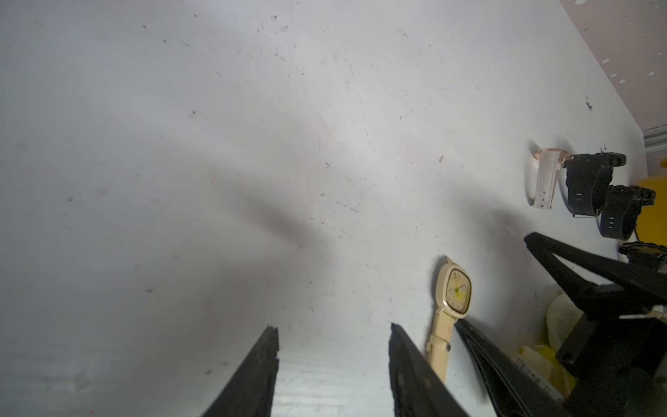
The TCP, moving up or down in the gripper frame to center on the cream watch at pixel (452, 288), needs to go 4.4 centimetres down.
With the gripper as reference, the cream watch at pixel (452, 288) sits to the right.
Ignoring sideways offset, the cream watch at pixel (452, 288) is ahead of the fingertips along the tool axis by 6.7 centimetres.
